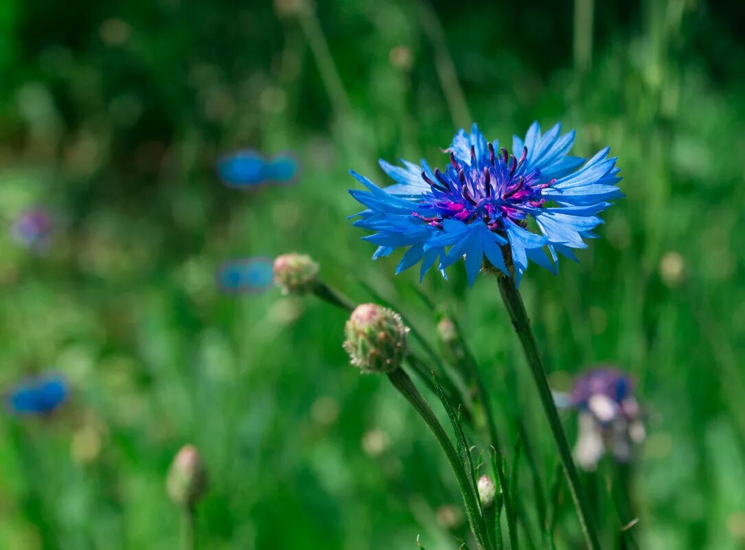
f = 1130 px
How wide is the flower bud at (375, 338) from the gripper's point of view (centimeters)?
1.1 cm
